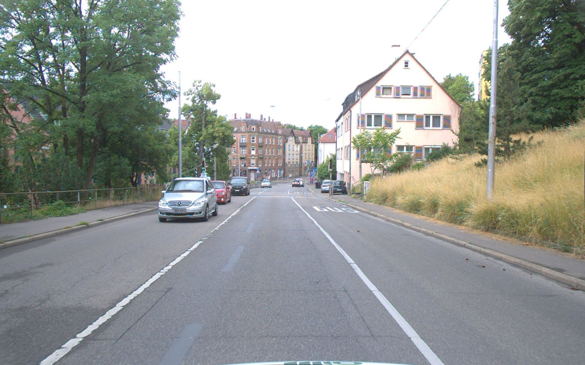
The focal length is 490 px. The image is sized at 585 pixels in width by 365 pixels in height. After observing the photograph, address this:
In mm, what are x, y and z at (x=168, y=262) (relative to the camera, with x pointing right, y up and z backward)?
(-2427, -1479, -9239)

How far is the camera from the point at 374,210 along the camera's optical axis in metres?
24.8

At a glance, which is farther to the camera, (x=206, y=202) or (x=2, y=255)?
(x=206, y=202)

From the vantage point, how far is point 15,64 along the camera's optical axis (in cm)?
2288

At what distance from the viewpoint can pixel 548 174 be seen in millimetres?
15572

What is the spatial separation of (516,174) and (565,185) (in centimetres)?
544

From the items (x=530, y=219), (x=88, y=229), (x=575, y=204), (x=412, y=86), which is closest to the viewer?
(x=575, y=204)

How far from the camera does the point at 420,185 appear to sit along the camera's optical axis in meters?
24.2

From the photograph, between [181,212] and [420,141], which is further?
[420,141]

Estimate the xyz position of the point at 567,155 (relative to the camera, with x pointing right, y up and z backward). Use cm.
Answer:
(799, 69, -1455)

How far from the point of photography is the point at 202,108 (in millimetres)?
61175

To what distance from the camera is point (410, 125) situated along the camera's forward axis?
48.3m

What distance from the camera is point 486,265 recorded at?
30.4 ft

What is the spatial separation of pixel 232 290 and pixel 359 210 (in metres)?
20.1

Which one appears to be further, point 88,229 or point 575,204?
point 88,229

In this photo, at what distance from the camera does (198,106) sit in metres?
61.2

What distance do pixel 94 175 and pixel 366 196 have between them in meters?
19.3

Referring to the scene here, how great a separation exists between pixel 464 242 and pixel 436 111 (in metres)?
37.8

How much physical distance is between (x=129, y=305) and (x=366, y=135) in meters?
37.2

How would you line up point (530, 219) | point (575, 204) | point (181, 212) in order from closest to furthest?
point (575, 204) < point (530, 219) < point (181, 212)

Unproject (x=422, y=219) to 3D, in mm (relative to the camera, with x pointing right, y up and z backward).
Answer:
(4835, -1470, -18982)

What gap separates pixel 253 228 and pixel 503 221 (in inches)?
283

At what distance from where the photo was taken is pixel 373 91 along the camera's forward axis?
4821 centimetres
